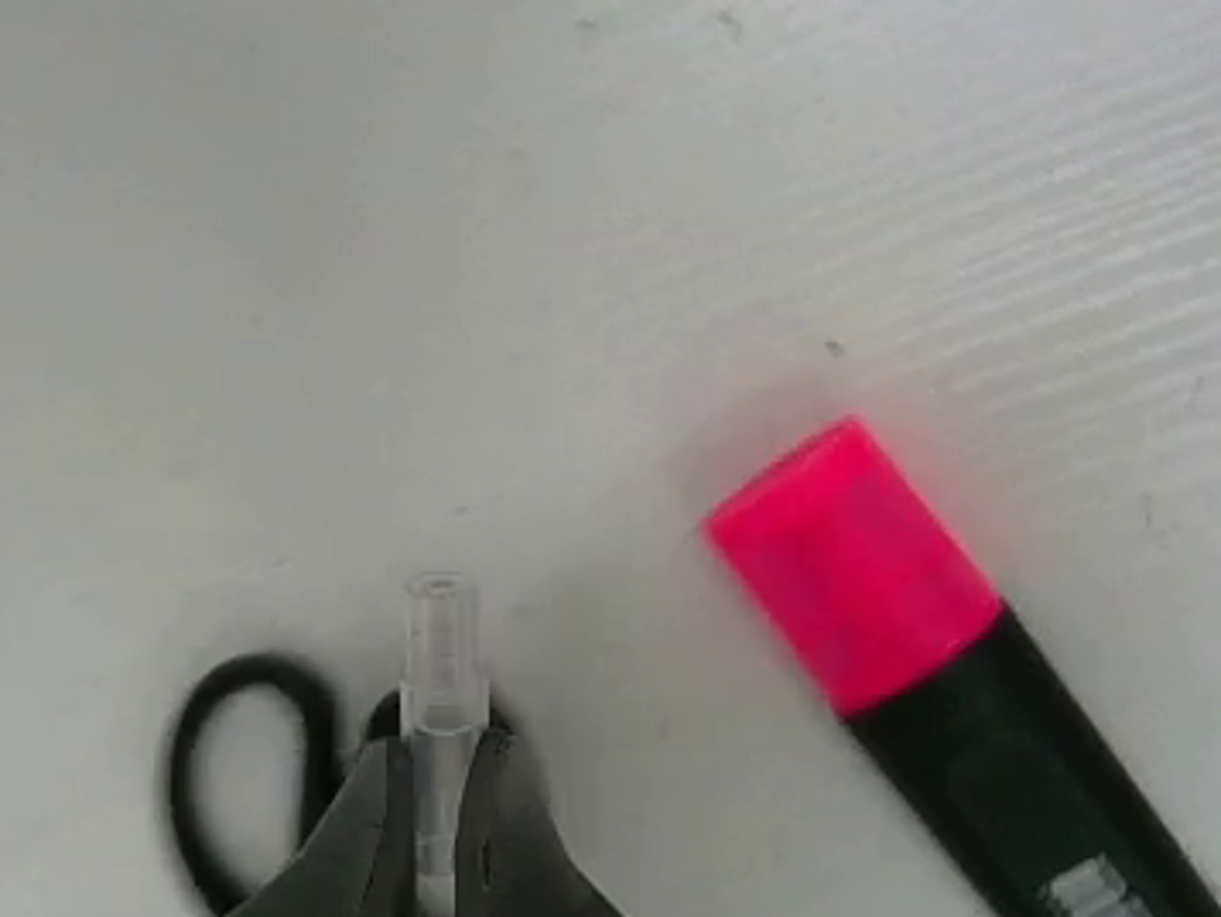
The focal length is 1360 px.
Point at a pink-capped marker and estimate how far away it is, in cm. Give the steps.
Pixel: (887, 610)
Opposite edges: (925, 821), (1078, 711)
Span in the image = sqrt((1078 - 925)**2 + (821 - 711)**2) = 188 px
True span ~ 2.5 cm
Distance from the camera = focal length * true span / span in the image = 1360 * 2.5 / 188 = 18.1 cm
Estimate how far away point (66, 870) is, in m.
0.239
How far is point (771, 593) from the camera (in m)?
0.184
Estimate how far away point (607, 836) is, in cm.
21.2
